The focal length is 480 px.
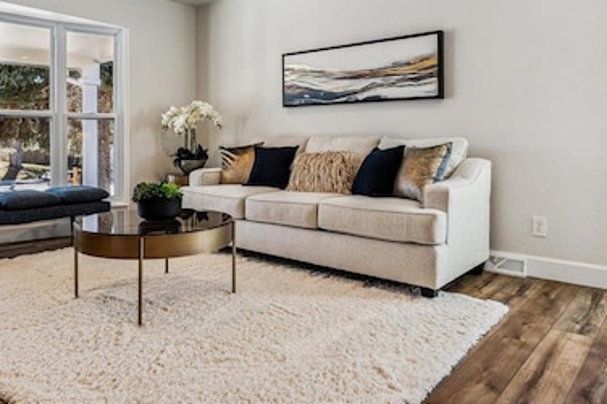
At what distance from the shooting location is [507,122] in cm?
348

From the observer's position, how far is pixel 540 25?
3.27 meters

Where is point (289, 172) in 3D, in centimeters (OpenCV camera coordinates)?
(-13, -27, 408)

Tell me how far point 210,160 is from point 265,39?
4.95 ft

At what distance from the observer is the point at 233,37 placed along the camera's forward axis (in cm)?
501

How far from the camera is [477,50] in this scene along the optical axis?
11.6 feet

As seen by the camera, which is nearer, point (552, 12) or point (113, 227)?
point (113, 227)

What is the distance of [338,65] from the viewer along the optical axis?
13.8 ft

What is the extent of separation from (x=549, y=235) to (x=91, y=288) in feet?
9.81

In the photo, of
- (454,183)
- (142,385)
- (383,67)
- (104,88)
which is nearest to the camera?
(142,385)

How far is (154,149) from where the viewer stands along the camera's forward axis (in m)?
5.13

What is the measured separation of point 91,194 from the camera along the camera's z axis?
158 inches

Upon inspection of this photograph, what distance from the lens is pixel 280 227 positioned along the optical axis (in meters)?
3.47

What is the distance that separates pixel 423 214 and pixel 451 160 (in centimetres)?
77

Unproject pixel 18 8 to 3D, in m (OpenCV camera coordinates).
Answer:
(-2.56, -1.73, 3.95)

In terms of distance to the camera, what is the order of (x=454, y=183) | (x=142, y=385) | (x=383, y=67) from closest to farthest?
(x=142, y=385), (x=454, y=183), (x=383, y=67)

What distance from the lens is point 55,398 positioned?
1724mm

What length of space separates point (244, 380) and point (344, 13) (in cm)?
333

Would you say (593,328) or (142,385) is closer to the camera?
(142,385)

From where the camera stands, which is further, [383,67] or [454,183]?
[383,67]

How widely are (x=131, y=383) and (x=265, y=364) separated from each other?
526mm

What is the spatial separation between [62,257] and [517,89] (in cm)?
356

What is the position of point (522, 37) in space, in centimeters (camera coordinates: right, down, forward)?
(150, -114, 334)
